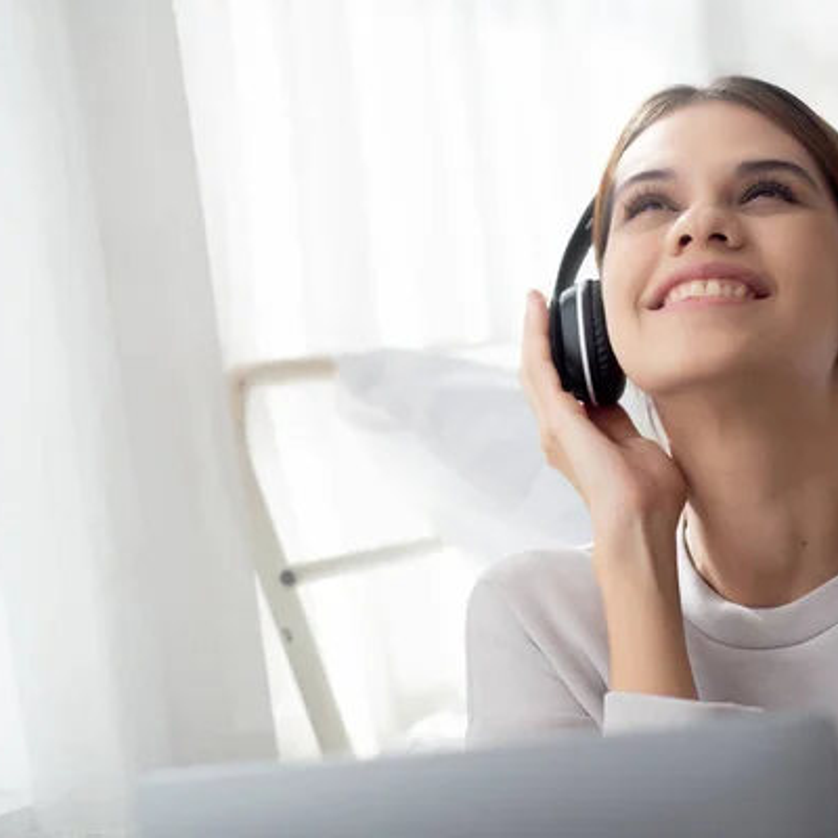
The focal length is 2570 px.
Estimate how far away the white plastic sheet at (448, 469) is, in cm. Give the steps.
Edges: (384, 349), (495, 561)
Actual span ≈ 18.8 cm
Span in the image = √((495 − 384)² + (561 − 349)²) = 239 px
Depth = focal length × actual span ÷ span in the image = 2570 × 18.8 ÷ 239 = 202.2 cm
